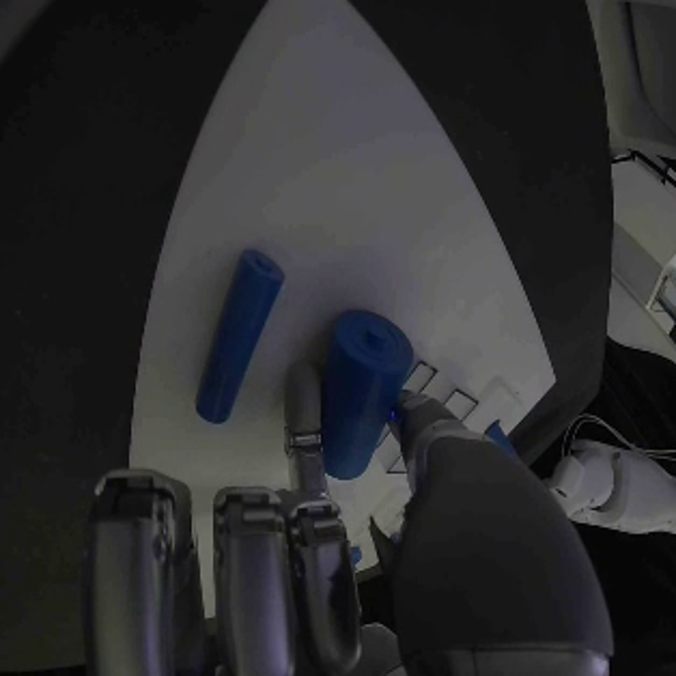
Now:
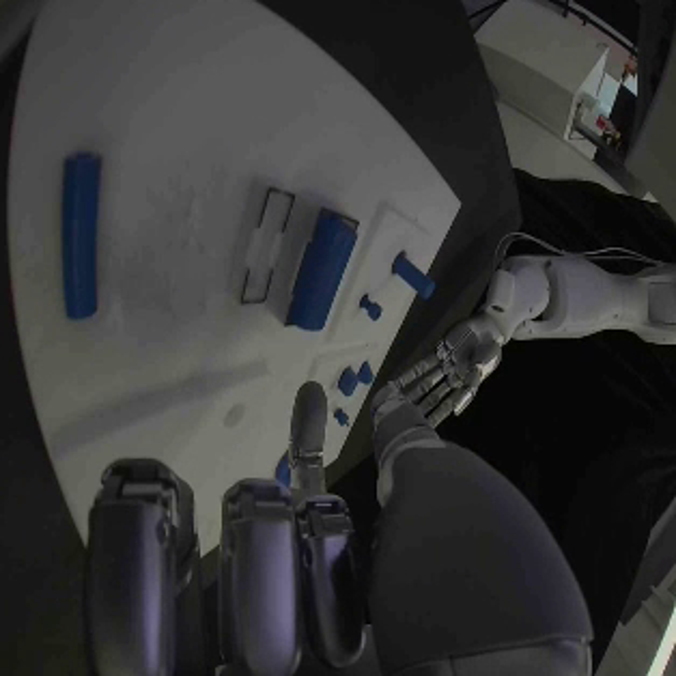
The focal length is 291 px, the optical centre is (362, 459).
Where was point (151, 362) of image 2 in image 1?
[255, 464]
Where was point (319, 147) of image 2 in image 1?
[466, 323]
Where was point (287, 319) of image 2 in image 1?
[389, 467]
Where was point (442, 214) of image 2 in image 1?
[538, 388]
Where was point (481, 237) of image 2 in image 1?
[560, 406]
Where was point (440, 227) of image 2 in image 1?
[532, 399]
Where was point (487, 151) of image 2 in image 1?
[590, 336]
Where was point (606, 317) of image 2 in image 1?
[661, 520]
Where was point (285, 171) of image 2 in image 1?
[432, 337]
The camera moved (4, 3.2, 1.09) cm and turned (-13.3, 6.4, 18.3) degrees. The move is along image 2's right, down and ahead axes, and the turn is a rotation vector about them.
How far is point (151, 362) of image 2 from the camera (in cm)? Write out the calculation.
Match in image 1: (255, 464)
Lens distortion: too large to triangulate
Depth by eye ≈ 13.2 cm
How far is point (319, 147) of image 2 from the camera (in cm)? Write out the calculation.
Match in image 1: (466, 323)
Lens distortion: too large to triangulate
Depth by eye ≈ 12.9 cm
